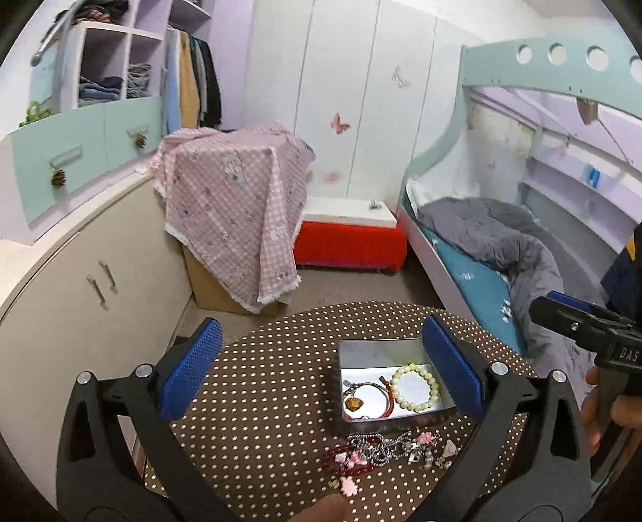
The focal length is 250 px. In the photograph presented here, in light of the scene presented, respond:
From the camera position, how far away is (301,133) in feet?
4.67

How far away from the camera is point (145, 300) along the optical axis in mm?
727

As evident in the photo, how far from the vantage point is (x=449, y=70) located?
3.822 ft

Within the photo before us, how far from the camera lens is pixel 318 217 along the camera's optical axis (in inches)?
55.34

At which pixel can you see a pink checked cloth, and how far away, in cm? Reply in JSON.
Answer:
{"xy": [237, 201], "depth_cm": 86.2}

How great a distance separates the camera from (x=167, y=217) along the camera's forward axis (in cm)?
83.3

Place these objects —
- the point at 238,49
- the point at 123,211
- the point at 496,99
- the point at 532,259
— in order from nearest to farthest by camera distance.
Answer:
the point at 123,211 → the point at 532,259 → the point at 238,49 → the point at 496,99

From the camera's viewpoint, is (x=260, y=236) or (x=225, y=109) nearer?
(x=260, y=236)

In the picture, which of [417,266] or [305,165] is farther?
[417,266]

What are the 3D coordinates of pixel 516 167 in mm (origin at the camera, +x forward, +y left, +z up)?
(1505, -1604, 672)

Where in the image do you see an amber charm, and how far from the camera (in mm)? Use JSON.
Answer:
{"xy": [354, 404], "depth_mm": 240}

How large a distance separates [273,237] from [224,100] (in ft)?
3.16

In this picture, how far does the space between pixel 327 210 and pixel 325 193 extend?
0.23 metres

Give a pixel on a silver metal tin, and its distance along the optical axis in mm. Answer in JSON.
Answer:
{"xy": [353, 349], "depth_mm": 260}

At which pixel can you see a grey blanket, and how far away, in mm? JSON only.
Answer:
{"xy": [502, 241], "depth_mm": 978}

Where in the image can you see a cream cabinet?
(88, 281)

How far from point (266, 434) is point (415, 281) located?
1.55m

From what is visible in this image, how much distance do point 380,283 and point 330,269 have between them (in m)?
0.33

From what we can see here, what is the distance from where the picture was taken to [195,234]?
0.93 metres

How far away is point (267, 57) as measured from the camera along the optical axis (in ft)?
3.71

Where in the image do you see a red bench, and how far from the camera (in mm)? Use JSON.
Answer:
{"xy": [349, 237], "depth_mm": 1419}

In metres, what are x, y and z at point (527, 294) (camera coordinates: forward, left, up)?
(0.698, -0.785, -0.178)

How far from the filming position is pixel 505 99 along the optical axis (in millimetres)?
1188
